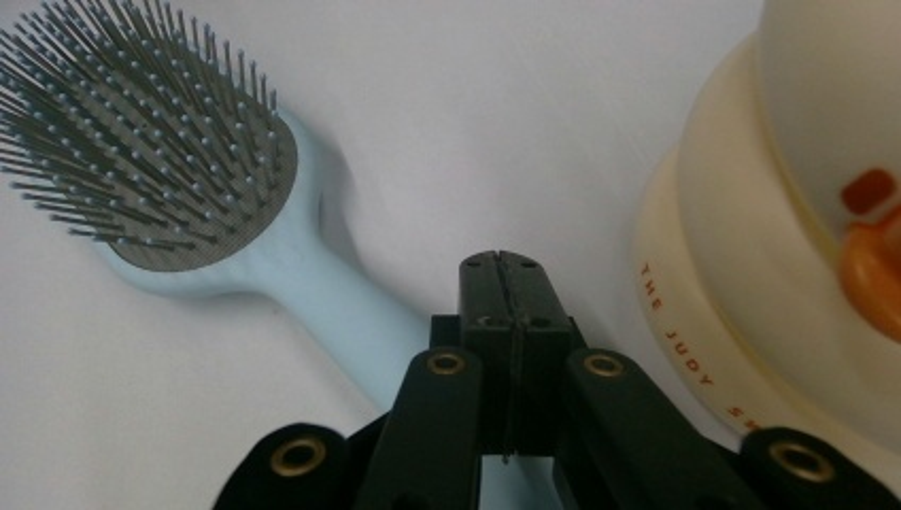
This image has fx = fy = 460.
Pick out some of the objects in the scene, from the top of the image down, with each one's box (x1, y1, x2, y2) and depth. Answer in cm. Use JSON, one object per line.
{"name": "cream plastic toy", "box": [635, 0, 901, 493], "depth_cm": 7.4}
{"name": "light blue hairbrush", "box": [0, 0, 429, 410], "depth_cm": 13.2}

